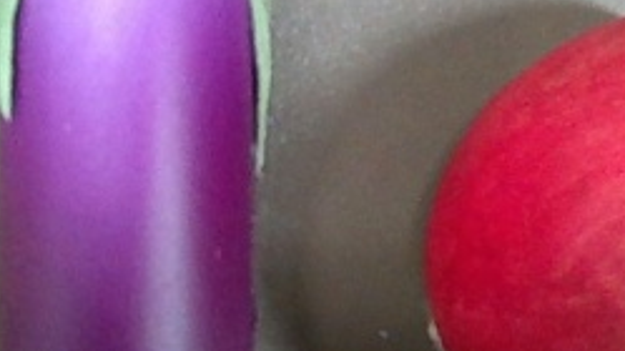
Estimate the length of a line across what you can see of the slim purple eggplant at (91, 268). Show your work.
Actual span ≈ 3.2 cm
Edges: (2, 264), (253, 278)
Span in pixels = sqrt((253 - 2)^2 + (278 - 264)^2) = 251 px
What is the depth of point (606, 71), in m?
0.122
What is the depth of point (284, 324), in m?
0.163
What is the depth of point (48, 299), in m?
0.120
